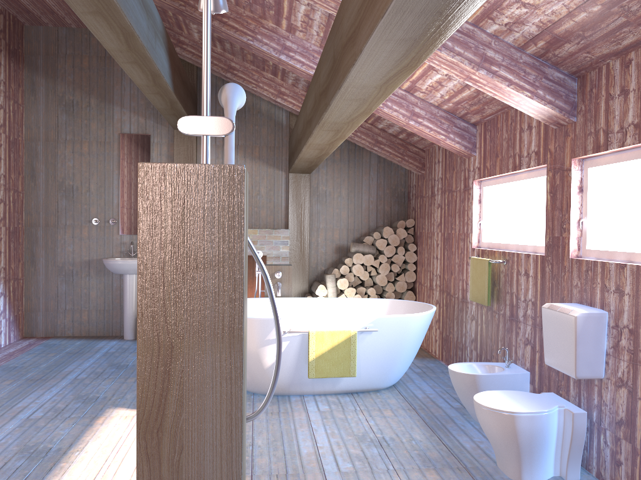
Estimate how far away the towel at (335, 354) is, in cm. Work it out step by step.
Endpoints: (308, 354), (356, 354)
True span: about 36.1 cm
Span in pixels = 356 - 308 = 48 px
Focal length: about 560 px
Distance = focal length * true span / span in pixels = 560 * 36.1 / 48 = 421.2 cm
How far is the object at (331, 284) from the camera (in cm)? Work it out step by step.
Endpoints: (329, 274), (332, 297)
True span: about 27.3 cm
Span in pixels = sqrt((332 - 329)^2 + (297 - 274)^2) = 23 px
Distance = focal length * true span / span in pixels = 560 * 27.3 / 23 = 664.7 cm
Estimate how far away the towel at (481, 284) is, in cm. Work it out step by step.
Endpoints: (480, 258), (480, 304)
True span: about 36.4 cm
Span in pixels = 304 - 258 = 46 px
Distance = focal length * true span / span in pixels = 560 * 36.4 / 46 = 443.1 cm
